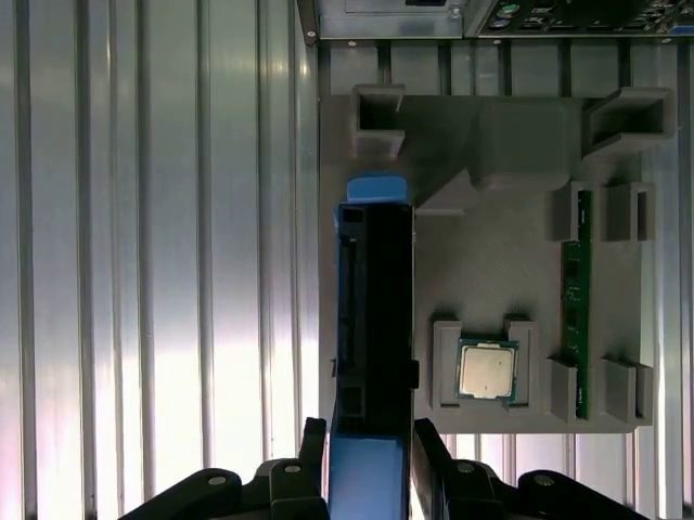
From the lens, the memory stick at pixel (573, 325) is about 26 centimetres away.
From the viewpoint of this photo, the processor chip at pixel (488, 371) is 26 centimetres away.
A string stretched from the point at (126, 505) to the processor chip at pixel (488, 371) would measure 26 centimetres.
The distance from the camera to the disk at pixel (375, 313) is 13 centimetres.
